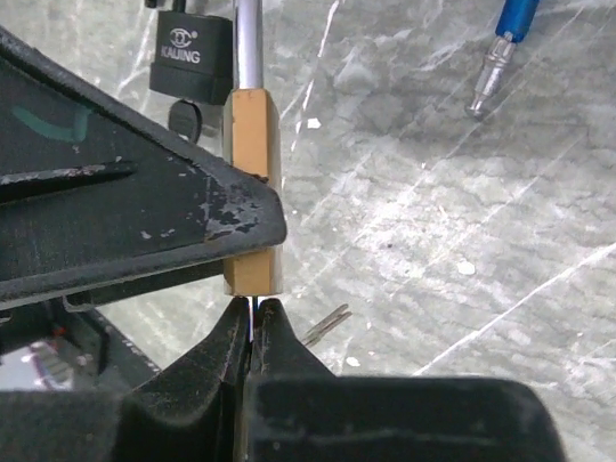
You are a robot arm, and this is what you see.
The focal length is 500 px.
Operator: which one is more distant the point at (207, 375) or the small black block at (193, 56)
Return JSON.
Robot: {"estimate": "small black block at (193, 56)"}
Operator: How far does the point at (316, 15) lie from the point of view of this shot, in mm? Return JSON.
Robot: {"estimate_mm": 263}
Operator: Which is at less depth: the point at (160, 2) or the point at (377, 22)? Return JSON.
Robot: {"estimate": "point at (377, 22)"}
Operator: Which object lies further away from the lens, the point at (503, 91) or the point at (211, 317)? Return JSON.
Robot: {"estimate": "point at (211, 317)"}
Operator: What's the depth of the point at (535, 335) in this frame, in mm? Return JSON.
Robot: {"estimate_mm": 236}
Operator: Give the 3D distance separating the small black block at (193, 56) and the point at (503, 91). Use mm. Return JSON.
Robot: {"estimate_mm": 168}
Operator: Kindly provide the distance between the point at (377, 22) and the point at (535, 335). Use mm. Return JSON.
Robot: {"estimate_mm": 167}
